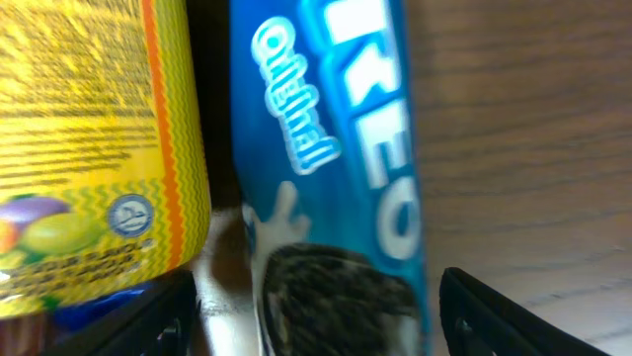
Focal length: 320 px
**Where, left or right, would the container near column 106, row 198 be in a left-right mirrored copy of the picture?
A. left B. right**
B

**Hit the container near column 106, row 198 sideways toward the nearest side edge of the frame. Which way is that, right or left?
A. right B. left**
B

